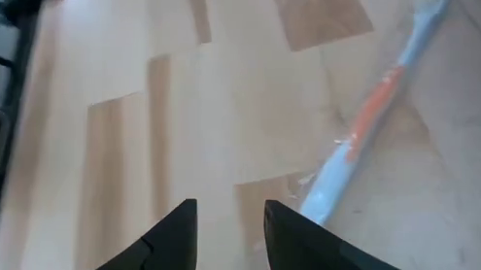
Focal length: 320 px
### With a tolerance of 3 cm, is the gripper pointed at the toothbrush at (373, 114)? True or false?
false

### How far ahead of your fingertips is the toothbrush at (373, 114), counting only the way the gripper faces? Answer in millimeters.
around 52 mm

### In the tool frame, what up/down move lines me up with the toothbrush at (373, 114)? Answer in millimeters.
up 23 mm

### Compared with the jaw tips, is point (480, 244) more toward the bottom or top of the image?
bottom

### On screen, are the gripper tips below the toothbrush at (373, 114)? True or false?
true

